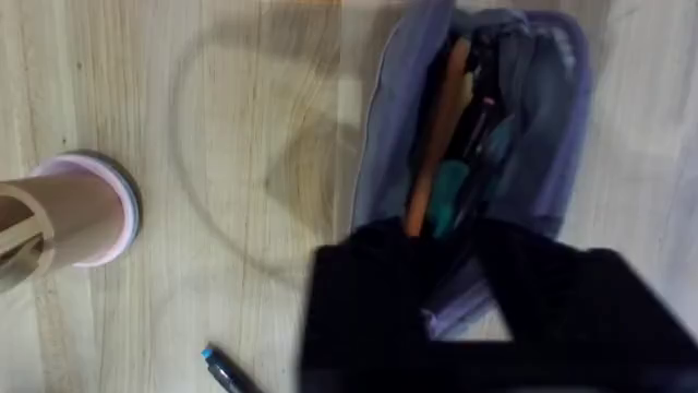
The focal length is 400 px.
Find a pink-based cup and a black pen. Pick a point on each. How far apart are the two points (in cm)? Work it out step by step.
Pink-based cup: pixel (76, 207), depth ≈ 23.8 cm
Black pen: pixel (480, 104), depth ≈ 23.0 cm
Offset in the image plane ≈ 24.6 cm
Depth offset = 23.8 − 23.0 = 0.8 cm
Straight-line distance = √(offset in the image plane² + depth offset²) = √(24.6² + 0.8²) = 24.6 cm
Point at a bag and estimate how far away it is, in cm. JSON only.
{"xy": [551, 120], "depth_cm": 18.3}
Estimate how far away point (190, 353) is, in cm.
31.1
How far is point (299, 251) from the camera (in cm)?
29.0
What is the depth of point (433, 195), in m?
0.233
